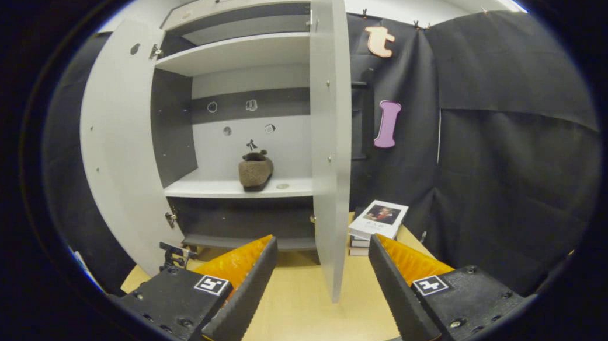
Say how far the spot at (x=291, y=144) is from the spot at (x=237, y=269).
A: 386 millimeters
B: 649 millimeters
=> B
Say how far the spot at (x=280, y=243) is from the spot at (x=404, y=96).
A: 2142 millimeters
B: 1036 millimeters
C: 4429 millimeters
=> B
Say how far the spot at (x=198, y=141) is from the spot at (x=414, y=105).
A: 1140 millimeters
B: 732 millimeters
C: 302 millimeters
D: 470 millimeters
=> A
Range to the spot at (x=280, y=243)?
A: 518 millimeters
B: 871 millimeters
=> A
Find the difference in distance from the camera, the spot at (x=414, y=105) versus the spot at (x=198, y=141).
A: 731 millimeters
B: 193 millimeters
C: 375 millimeters
D: 99 millimeters
=> B
Tell me the distance from the viewpoint to the spot at (x=291, y=144).
A: 1194 millimeters
B: 717 millimeters
=> B
